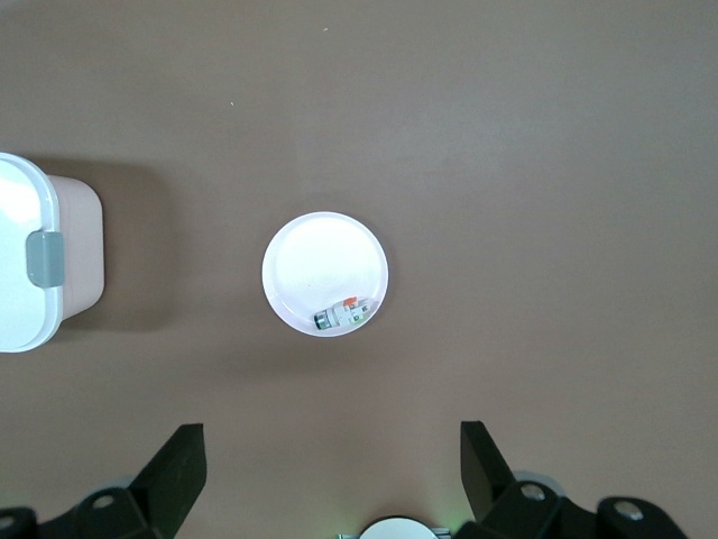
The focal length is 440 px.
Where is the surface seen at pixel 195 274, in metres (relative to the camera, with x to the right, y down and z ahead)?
(-0.252, 0.005, 0.660)

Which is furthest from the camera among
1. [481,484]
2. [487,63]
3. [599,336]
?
[599,336]

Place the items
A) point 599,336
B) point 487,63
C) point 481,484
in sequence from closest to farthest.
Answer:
point 481,484 → point 487,63 → point 599,336

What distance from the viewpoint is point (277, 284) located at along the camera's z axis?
0.651 meters

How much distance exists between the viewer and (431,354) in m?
0.666

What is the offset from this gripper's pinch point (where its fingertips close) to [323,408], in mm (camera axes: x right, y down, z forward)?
(-49, 156, 521)

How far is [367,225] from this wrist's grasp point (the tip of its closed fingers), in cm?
49.3

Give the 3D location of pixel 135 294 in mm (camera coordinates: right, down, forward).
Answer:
(-350, 36, 668)

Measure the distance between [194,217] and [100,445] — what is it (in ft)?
1.354

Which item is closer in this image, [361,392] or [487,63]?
[487,63]

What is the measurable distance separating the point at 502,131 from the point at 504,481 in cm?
58.4

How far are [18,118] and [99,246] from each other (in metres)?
0.223

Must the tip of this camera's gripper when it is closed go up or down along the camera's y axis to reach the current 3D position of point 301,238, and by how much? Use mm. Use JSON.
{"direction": "up", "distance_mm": 108}

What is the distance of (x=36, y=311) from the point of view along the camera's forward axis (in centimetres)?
50.9

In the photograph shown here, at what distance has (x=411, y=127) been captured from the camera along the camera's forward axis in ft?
2.025

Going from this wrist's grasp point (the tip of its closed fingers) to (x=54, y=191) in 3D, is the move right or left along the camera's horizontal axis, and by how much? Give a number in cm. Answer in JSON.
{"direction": "left", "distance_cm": 34.7}

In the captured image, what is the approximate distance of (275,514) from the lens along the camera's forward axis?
715 millimetres

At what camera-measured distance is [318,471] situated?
70.1cm

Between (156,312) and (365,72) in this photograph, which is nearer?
(365,72)

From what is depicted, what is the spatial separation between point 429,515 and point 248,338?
0.413 m

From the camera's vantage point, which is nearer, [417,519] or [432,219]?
[432,219]

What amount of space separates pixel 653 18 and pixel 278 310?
0.659 meters

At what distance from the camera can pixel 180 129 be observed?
629 millimetres

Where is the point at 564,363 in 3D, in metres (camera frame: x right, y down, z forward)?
(0.311, 0.141, 0.661)

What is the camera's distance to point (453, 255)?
2.107 feet

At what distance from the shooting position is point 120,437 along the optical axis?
703 mm

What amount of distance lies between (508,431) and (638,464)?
0.214 metres
